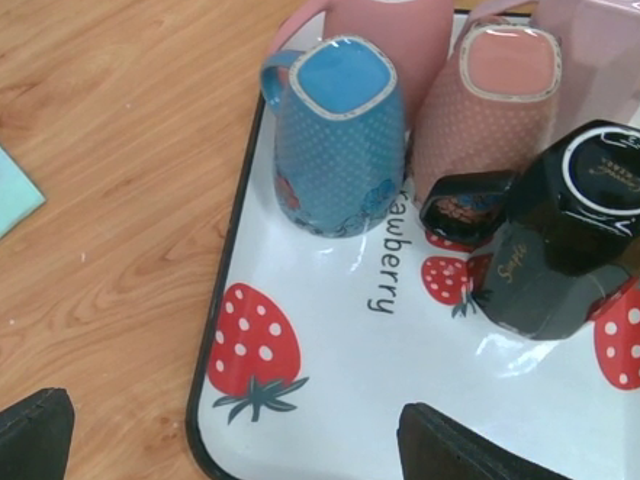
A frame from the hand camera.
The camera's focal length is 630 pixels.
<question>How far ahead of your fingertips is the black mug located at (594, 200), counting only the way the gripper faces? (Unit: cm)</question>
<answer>about 14.2 centimeters</answer>
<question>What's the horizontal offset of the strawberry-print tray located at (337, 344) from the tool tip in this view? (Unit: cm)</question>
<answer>right 6.2 centimeters</answer>
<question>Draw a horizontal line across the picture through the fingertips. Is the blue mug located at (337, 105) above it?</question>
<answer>yes</answer>
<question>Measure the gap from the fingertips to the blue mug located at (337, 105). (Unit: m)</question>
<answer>about 0.221 meters</answer>
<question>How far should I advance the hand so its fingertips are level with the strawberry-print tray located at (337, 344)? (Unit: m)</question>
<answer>about 0.159 meters</answer>
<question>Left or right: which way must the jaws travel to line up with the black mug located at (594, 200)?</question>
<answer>right</answer>
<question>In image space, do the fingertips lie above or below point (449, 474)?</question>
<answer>above</answer>
